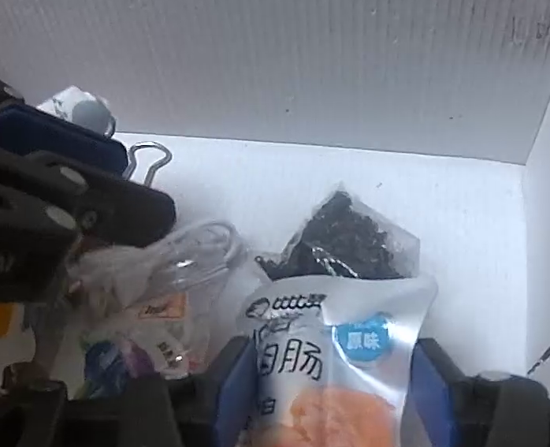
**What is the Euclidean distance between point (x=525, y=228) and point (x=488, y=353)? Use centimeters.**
Looks like 6.0 cm.

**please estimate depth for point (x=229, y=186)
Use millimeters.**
263 mm.

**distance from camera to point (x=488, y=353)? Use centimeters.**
I'd estimate 21.1 cm.

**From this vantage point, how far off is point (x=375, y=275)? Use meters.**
It's 0.206 m away.

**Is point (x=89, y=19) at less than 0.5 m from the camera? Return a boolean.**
true

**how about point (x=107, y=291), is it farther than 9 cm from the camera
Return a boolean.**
true

